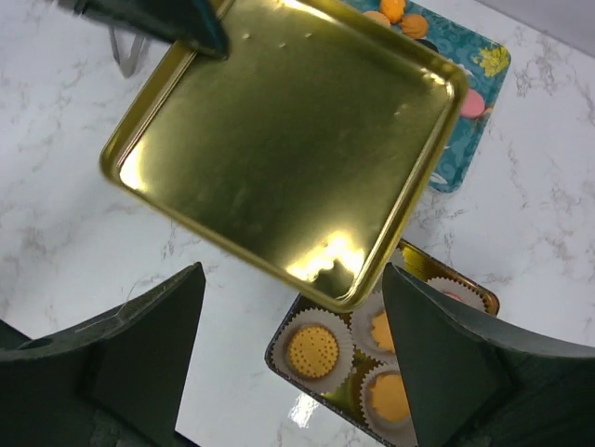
Query: How far forward along the approach axis does the open tin @ column 284, row 358 sit relative to the gripper's fingertips in cm?
Result: 4.6
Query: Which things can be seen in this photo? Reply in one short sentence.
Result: There are two gold-coloured trays or tins, round biscuit-like items in paper cups, a blue patterned tray with small items on it, a marble-look surface and dark gripper parts.
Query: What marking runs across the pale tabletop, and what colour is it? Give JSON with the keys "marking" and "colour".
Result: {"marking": "marble-like veins", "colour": "grey"}
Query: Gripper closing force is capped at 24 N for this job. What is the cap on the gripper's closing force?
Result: 24 N
Query: Estimate how far the open tin @ column 284, row 358 sits to the left or right of the gripper tips. I need it in cm. Positive means right.
Result: -0.9
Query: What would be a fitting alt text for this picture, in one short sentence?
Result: A wrist-camera view of a shiny gold tray above a pale tabletop, with treats in paper cups below it.
